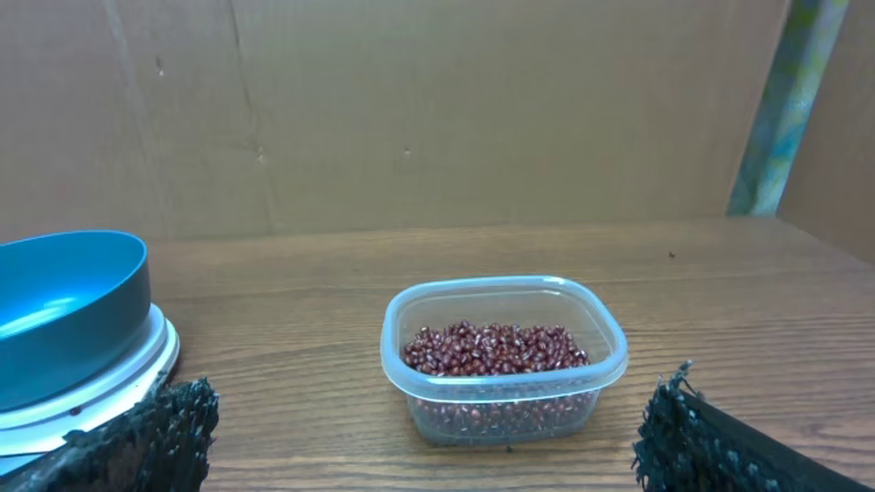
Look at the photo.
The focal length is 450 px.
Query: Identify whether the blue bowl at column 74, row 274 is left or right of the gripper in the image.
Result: To center on the blue bowl at column 74, row 274, the arm must translate left.
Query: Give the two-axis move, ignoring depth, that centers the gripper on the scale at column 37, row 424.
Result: The horizontal and vertical correction to target the scale at column 37, row 424 is 26.3 cm left and 15.9 cm down.
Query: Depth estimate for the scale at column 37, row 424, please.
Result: The estimated depth of the scale at column 37, row 424 from the camera is 29.2 cm.
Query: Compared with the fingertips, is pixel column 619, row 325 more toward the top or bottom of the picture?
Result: Pixel column 619, row 325 is closer to the top edge than the fingertips.
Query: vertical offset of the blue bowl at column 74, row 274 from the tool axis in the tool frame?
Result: The up/down offset of the blue bowl at column 74, row 274 from the tool axis, in the gripper frame, is 11.2 cm down.
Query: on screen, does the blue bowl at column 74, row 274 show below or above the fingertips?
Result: The blue bowl at column 74, row 274 appears above the fingertips in the image.
